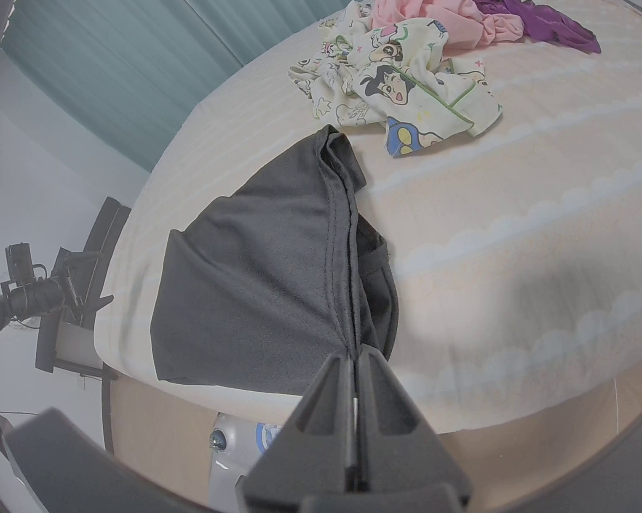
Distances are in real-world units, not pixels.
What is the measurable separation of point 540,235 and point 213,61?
1.929 m

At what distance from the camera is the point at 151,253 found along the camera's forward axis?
41.6 centimetres

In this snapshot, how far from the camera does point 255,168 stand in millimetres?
296

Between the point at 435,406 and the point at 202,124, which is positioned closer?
the point at 435,406

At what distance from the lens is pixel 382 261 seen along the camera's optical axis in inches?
5.16

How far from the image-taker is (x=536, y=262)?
0.299 ft

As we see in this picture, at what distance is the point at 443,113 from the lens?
0.416 feet

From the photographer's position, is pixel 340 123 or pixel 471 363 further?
pixel 340 123

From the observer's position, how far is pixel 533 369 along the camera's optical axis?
0.256 ft

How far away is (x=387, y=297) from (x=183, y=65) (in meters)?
2.011

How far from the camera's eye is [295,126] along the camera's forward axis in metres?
0.291

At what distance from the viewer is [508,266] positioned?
101mm

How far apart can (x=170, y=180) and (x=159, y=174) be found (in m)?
0.275

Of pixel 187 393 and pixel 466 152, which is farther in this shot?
pixel 187 393

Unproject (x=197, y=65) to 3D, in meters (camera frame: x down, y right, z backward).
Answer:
(-1.330, -0.942, -1.130)

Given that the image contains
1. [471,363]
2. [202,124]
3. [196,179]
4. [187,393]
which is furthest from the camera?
[202,124]

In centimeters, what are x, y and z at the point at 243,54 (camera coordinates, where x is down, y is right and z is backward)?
(-135.6, -58.5, -110.9)

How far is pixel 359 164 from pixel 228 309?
0.182 meters

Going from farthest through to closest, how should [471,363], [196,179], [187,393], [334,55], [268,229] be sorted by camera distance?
1. [196,179]
2. [334,55]
3. [187,393]
4. [268,229]
5. [471,363]

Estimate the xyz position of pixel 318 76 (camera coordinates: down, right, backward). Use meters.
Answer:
(-0.252, -0.010, -0.251)

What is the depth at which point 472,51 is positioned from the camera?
0.565ft

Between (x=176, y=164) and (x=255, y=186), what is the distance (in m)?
0.595

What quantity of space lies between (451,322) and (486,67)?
0.950ft
